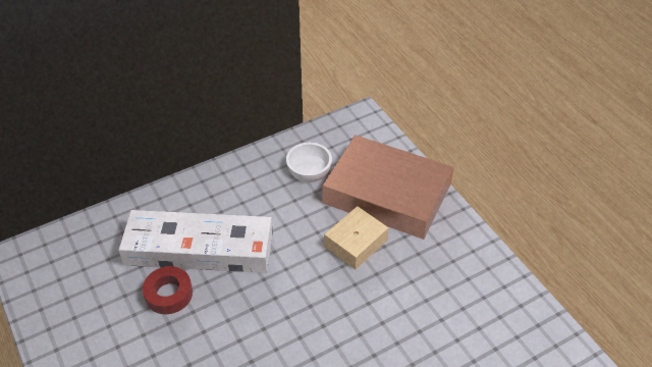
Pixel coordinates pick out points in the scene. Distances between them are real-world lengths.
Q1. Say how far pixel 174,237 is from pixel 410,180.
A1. about 13 inches

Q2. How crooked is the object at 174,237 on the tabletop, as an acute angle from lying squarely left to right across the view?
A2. about 4°

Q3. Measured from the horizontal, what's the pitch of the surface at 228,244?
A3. about 0°

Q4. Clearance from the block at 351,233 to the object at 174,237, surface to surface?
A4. about 3 inches

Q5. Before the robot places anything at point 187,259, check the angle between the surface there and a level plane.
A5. about 90°

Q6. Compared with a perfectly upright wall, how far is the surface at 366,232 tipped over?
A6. about 90°

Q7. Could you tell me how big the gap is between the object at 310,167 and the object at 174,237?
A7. about 4 inches

